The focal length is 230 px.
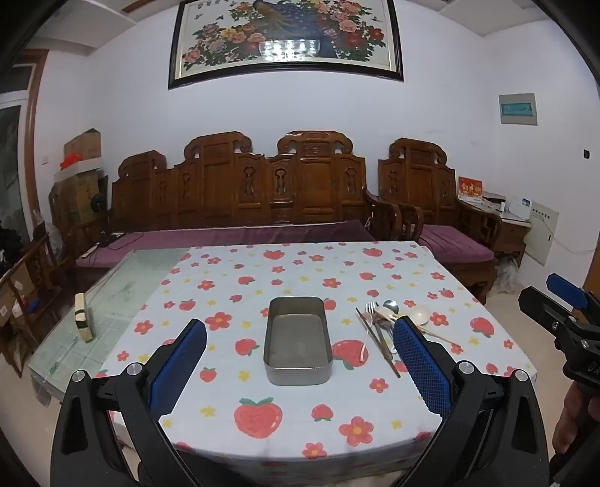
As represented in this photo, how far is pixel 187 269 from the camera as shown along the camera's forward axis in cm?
76.6

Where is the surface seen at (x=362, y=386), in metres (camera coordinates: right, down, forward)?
(0.116, 0.240, 0.361)

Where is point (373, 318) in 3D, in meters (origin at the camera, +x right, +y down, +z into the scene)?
(0.182, 0.156, 0.533)

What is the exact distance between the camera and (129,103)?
1.238m

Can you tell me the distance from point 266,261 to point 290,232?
0.607 metres

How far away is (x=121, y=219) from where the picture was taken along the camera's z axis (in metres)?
1.524

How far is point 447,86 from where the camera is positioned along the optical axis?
1231mm

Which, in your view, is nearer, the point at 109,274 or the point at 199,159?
the point at 109,274

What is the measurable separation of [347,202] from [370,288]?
3.317 ft

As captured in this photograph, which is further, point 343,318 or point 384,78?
point 384,78

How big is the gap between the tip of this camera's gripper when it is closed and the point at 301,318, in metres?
0.426

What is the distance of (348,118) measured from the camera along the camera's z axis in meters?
1.408

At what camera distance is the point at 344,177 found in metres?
1.517

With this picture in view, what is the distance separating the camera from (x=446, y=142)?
4.683 feet

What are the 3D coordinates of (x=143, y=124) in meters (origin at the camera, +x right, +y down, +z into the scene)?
(-1.282, -1.069, 1.340)

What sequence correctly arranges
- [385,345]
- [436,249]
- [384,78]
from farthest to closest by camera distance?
[384,78], [436,249], [385,345]

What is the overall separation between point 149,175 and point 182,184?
13.33 inches

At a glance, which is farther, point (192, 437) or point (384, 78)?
point (384, 78)

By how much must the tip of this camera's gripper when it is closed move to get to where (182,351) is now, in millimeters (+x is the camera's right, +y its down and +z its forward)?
(-50, 7, -47)

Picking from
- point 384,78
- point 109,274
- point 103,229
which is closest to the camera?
point 109,274

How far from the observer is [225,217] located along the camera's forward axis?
1.551 metres

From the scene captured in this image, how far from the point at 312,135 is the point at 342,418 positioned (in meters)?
1.578

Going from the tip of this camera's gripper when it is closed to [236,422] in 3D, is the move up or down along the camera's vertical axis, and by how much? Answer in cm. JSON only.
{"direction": "down", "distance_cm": 24.0}

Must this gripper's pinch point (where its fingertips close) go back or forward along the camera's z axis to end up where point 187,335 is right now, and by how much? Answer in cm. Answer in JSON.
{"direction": "back", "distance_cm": 3.9}

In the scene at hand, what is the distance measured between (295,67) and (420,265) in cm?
152.3

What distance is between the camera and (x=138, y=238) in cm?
139.8

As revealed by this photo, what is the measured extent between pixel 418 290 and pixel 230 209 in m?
1.313
